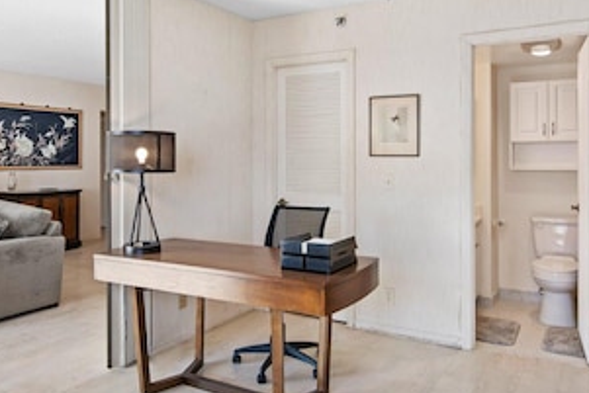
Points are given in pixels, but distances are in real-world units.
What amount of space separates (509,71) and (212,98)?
2713 mm

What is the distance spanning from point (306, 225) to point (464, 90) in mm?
1356

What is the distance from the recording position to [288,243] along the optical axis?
2.52 m

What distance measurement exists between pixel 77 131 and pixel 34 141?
69 centimetres

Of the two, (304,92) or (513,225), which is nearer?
(304,92)

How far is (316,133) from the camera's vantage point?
416 centimetres

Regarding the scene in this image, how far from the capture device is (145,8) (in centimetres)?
335

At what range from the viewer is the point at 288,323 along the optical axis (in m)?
4.34

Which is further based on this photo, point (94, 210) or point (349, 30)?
point (94, 210)

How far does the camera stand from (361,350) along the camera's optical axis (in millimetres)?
3573

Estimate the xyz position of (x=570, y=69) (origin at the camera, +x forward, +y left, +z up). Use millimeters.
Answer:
(4703, -2339, 1097)

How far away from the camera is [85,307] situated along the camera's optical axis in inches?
178

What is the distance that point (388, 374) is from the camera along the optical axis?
320 centimetres

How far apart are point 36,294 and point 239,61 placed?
2482 millimetres

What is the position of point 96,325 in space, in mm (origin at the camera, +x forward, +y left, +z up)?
(4069, 1485, -954)

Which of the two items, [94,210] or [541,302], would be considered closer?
[541,302]

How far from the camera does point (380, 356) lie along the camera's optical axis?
347 centimetres

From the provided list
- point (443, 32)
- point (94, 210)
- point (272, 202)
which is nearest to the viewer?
point (443, 32)

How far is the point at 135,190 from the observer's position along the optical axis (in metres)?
3.34

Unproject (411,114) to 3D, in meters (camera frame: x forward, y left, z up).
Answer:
(3.74, -0.79, 0.57)

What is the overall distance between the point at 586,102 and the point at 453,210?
1.04 metres

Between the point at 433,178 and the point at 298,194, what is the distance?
107cm

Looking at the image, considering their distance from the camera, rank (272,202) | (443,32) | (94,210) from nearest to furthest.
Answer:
(443,32), (272,202), (94,210)
